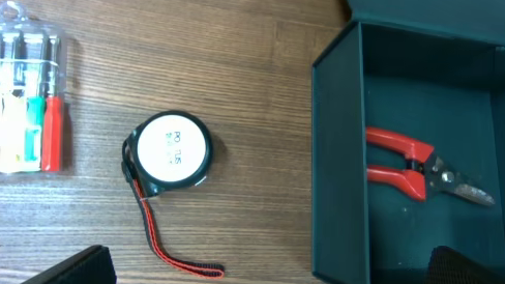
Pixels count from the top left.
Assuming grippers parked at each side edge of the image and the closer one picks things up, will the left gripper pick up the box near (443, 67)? No
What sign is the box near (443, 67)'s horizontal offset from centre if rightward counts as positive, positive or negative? Positive
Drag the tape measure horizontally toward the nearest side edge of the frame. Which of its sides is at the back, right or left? Right
